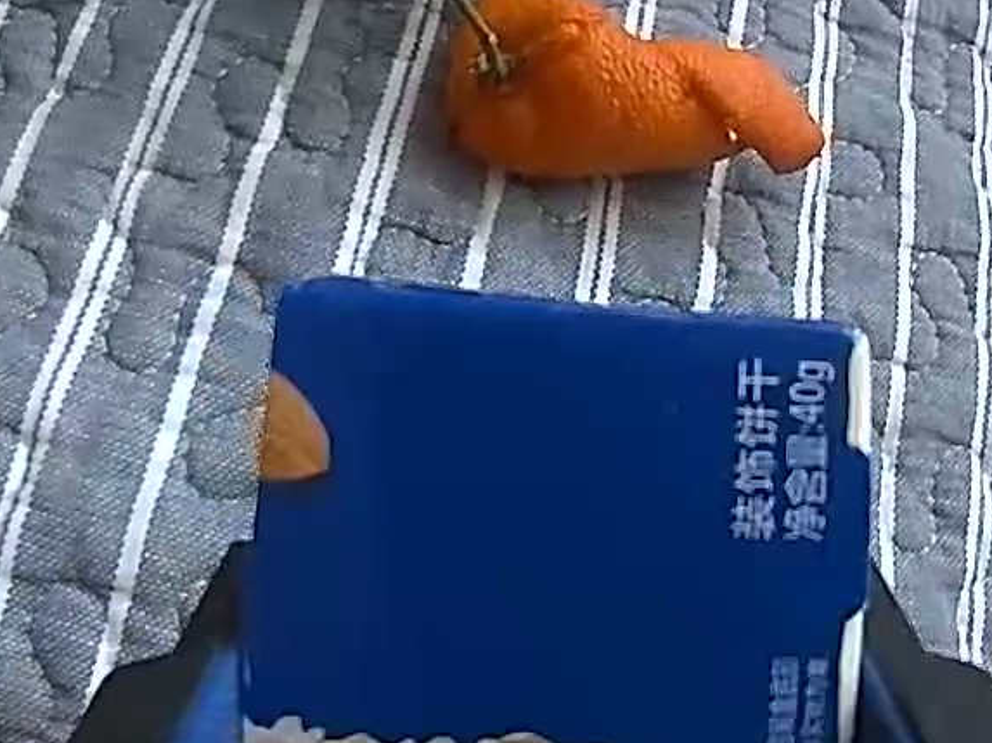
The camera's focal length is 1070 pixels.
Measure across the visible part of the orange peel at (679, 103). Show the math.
Actual size ~ 6.8 cm
Edge pixels: (444, 73), (818, 122)
Size in pixels = sqrt((818 - 444)**2 + (122 - 73)**2) = 377 px
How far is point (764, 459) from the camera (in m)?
0.091
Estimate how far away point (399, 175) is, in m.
0.183
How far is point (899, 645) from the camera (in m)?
0.094
